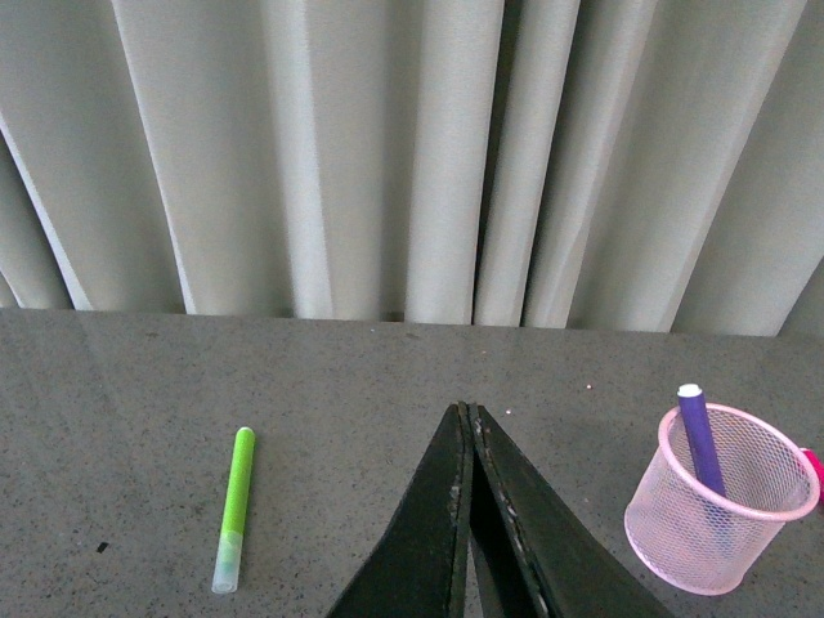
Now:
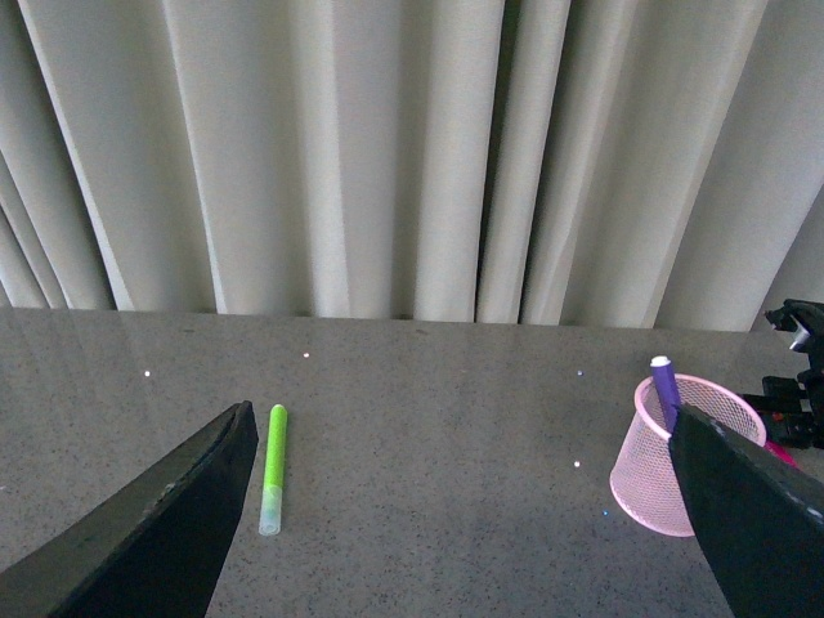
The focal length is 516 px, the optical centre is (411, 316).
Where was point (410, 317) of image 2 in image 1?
[400, 318]
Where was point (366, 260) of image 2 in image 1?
[350, 257]
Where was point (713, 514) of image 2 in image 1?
on the gripper
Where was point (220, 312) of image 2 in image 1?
[189, 312]
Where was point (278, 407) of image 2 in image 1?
[245, 430]
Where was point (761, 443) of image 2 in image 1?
[814, 500]
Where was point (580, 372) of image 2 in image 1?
[589, 385]
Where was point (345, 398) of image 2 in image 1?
[323, 417]
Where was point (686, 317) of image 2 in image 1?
[706, 319]
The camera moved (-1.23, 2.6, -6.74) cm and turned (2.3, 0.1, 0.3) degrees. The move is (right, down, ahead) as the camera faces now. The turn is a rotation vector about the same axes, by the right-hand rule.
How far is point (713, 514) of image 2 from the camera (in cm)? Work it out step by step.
In image 1: it moves with the camera, so can't triangulate
Estimated depth ≈ 8.7 cm
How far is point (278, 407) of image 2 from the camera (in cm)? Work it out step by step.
In image 1: (245, 430)
Lens distortion: small
Without the rotation = (245, 430) rotated by (-2.3, -0.1, -0.3) degrees = (243, 453)
Parallax in y = 453 - 407 = 46 px
Pixels from centre = 453 - 316 = 137 px
Depth = (focal length × move down - pixels from centre × move ahead) / parallax = (516 × 2.6 - 137 × (-6.74)) / 46 = (1341.6 - (-923.38)) / 46 = 2264.98 / 46 = 49.2 cm
